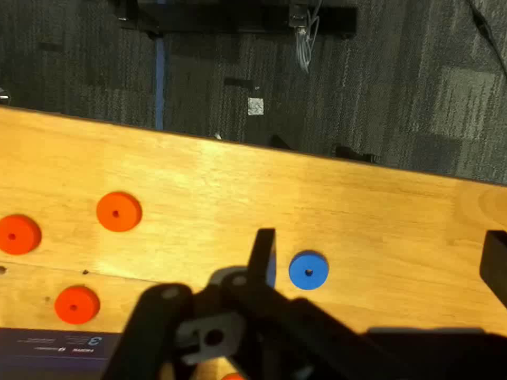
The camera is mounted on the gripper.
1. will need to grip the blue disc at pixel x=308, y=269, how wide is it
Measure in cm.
About 4 cm, judging by the image.
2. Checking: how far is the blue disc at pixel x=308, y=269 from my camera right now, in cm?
Maybe 37 cm.
